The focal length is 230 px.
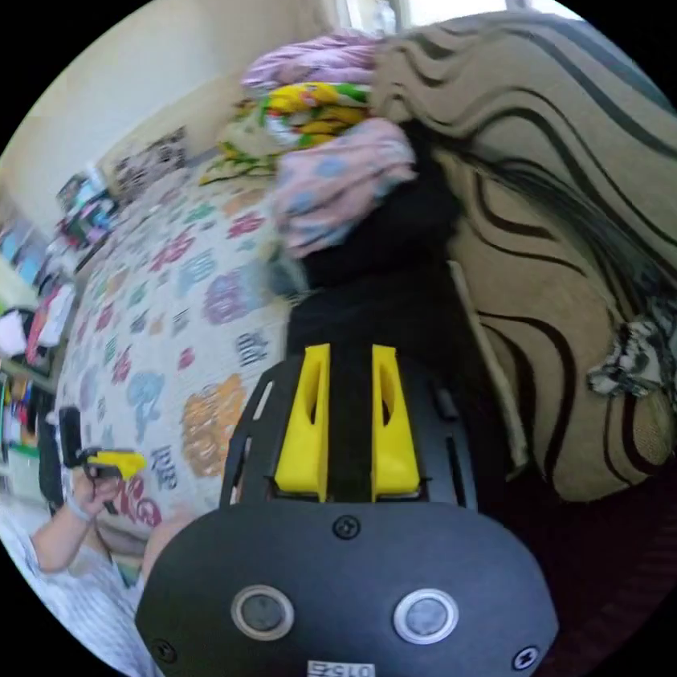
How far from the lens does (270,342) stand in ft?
1.42

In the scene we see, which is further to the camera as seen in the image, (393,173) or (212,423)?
(212,423)

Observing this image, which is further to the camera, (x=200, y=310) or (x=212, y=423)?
(x=200, y=310)

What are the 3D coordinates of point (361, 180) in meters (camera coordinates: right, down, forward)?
(0.032, -0.238, 0.295)

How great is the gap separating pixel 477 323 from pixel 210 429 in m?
0.49

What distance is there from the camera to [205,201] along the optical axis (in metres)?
0.85

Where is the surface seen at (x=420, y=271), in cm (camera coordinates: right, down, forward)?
(13.0, -10.9, 34.2)

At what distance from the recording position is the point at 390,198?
0.993 ft

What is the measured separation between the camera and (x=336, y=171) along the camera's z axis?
300 mm

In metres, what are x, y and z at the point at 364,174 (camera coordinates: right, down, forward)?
(0.035, -0.247, 0.291)

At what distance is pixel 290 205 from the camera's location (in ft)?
1.07

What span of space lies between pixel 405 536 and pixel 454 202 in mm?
378

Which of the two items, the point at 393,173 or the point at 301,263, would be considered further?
the point at 301,263

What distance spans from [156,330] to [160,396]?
0.20m

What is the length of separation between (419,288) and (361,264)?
0.322 ft

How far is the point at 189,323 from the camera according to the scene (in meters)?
0.50

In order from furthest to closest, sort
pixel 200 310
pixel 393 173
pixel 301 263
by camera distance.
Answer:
pixel 200 310 > pixel 301 263 > pixel 393 173

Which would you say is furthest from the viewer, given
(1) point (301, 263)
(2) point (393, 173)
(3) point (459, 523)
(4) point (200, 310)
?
(4) point (200, 310)

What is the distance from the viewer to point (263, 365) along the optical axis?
41.2 cm

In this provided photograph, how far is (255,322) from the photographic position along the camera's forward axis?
1.513 feet

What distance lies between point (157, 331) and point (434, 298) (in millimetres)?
671

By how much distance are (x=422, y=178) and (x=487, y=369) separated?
29.7 cm

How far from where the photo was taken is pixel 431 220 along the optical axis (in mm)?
290
